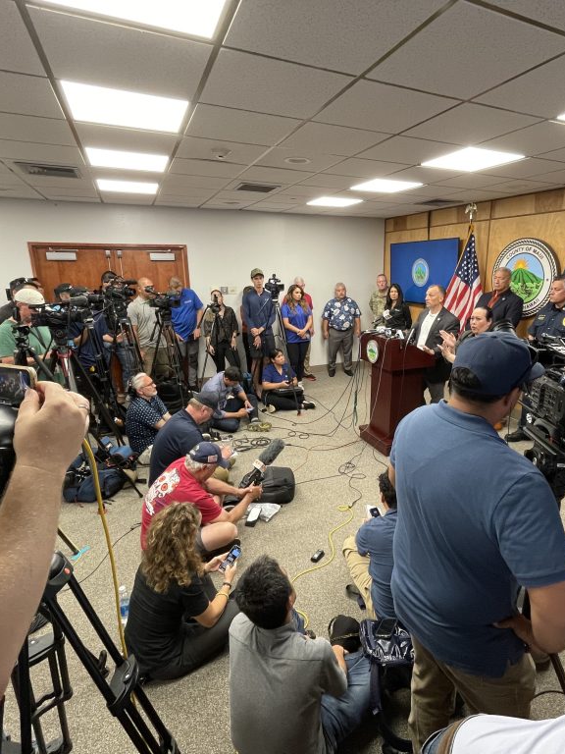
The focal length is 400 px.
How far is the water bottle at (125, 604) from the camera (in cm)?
225.4
